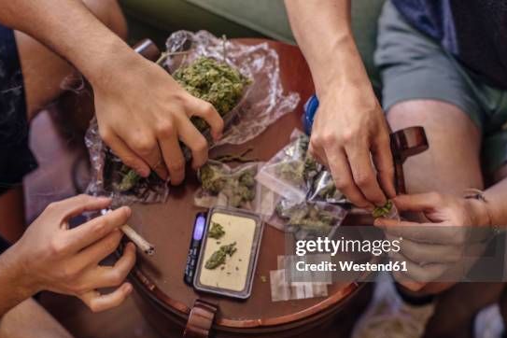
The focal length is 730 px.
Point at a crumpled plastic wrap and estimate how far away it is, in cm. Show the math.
Location: (236, 120)
Opposite edges: (87, 190), (277, 55)
Size in pixels = √((277 - 87)² + (190 - 55)²) = 233 px
Real size ≈ 33.0 cm
Distance from the camera = focal length × real size / size in pixels = 730 × 33.0 / 233 = 103.4 cm
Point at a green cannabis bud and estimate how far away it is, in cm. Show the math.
Location: (212, 85)
Opposite edges: (177, 69), (240, 99)
Size in pixels = √((240 - 177)² + (99 - 69)²) = 70 px
Real size ≈ 9.1 cm
Distance from the camera = focal length × real size / size in pixels = 730 × 9.1 / 70 = 94.9 cm
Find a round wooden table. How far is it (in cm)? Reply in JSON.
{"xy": [231, 316], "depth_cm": 89.8}
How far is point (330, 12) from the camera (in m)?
0.92
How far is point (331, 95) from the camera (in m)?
0.88
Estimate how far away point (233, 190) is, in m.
0.95
